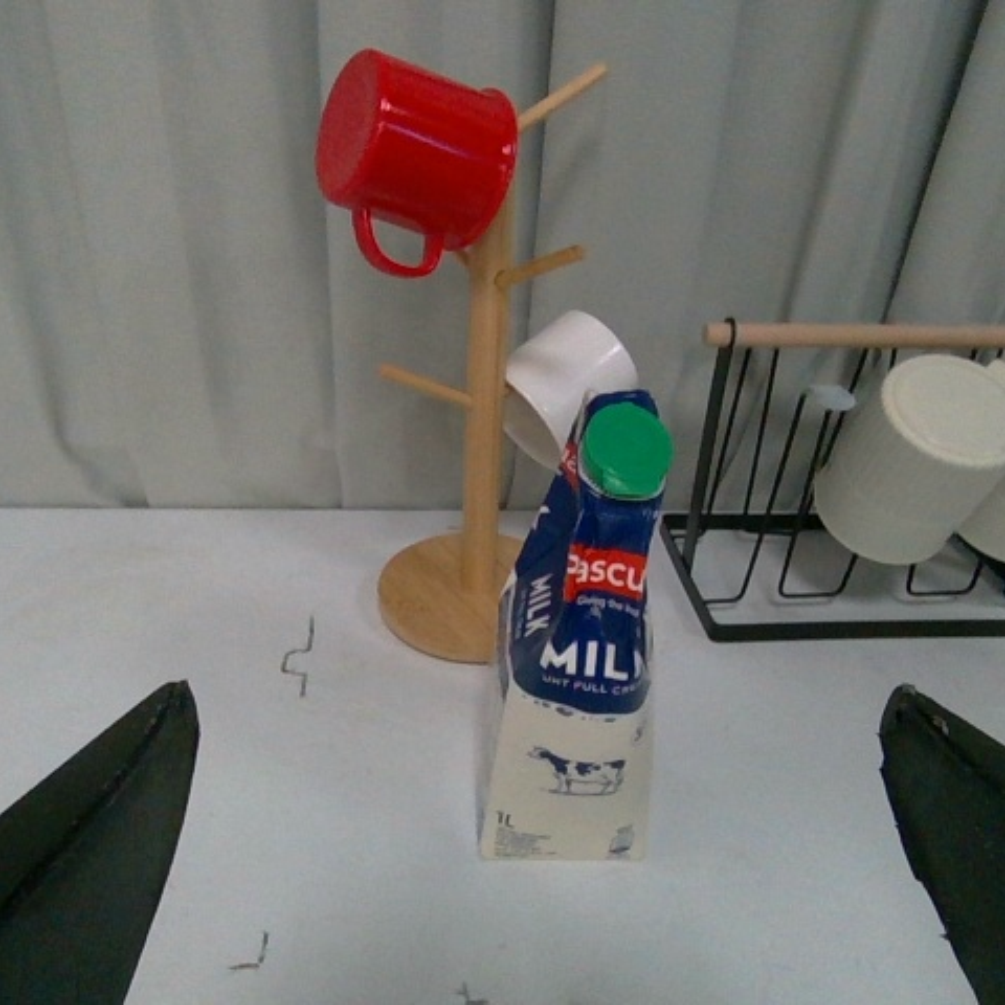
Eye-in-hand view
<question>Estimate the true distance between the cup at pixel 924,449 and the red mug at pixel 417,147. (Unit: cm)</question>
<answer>28.7cm</answer>
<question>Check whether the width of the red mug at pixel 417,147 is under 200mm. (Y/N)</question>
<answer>Y</answer>
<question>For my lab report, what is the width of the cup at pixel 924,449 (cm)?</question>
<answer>7.6cm</answer>
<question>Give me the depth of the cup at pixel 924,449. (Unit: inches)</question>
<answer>16.4in</answer>
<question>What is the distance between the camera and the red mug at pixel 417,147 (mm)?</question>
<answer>356mm</answer>
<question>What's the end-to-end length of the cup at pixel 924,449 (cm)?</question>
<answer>12.8cm</answer>
